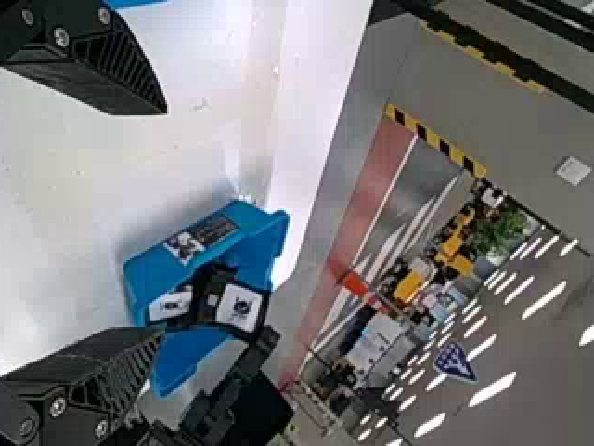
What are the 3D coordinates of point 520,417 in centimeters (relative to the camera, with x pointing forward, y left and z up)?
(431.3, -245.8, -213.6)

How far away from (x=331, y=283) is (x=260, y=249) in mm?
4274

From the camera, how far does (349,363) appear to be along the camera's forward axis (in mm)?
8737

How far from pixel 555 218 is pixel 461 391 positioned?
5159mm

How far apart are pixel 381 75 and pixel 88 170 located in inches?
90.84

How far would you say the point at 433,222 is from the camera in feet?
26.089

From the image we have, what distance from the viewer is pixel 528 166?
2.251 m

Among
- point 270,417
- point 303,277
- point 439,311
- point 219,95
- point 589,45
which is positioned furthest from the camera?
point 439,311

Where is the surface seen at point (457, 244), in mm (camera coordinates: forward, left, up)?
(9452, -3828, -508)

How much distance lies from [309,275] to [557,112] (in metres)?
2.571

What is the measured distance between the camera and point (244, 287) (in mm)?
573

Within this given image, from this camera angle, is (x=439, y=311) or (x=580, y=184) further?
(x=439, y=311)

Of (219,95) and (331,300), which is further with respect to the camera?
(331,300)

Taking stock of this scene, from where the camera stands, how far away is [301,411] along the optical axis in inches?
273.77

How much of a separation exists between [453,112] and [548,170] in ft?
2.069

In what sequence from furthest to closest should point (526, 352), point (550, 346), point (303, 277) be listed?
point (526, 352) > point (550, 346) > point (303, 277)

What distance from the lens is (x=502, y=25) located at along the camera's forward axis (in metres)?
2.252

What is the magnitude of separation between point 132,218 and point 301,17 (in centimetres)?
28.6

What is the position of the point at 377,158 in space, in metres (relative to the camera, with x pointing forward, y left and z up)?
(3.281, -0.664, 0.527)

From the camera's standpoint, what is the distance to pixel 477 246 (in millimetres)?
10507

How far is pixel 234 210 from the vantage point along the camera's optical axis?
1.799ft

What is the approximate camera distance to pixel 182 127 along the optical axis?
0.412 metres
